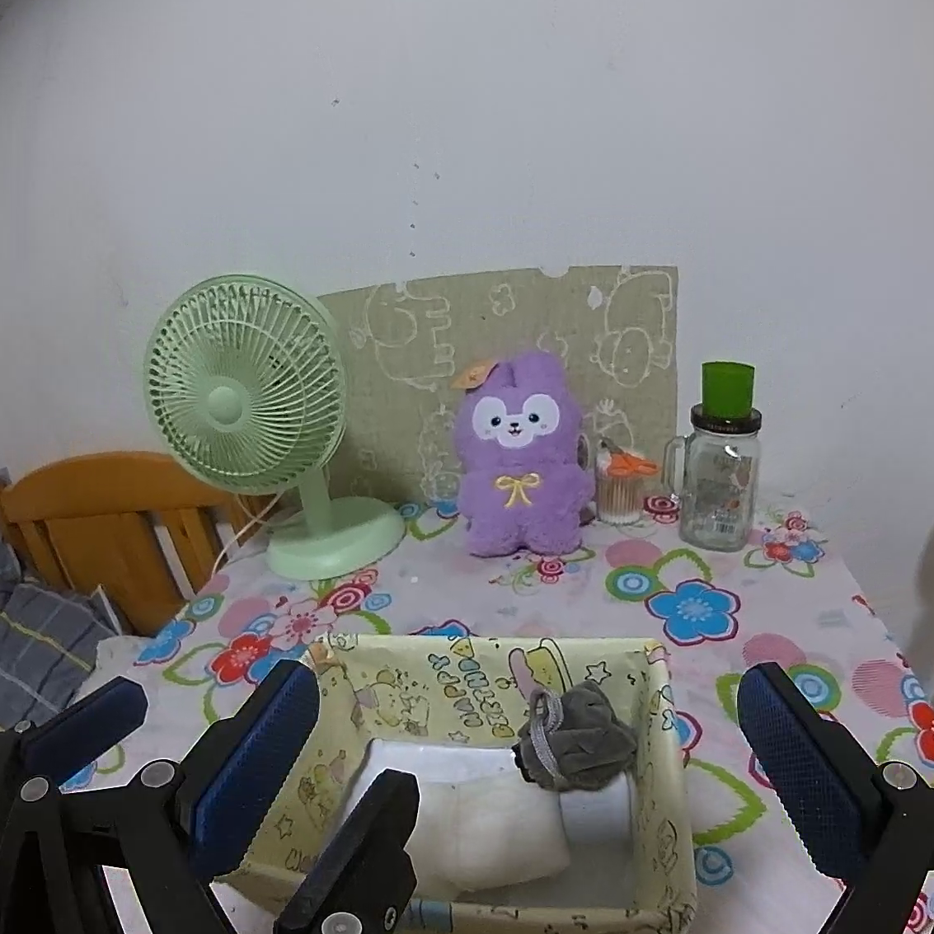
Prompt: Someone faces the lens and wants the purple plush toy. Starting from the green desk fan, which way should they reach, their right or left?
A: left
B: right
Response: A

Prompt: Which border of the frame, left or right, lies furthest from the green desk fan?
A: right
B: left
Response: A

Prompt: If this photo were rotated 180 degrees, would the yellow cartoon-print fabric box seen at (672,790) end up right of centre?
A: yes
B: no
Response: B

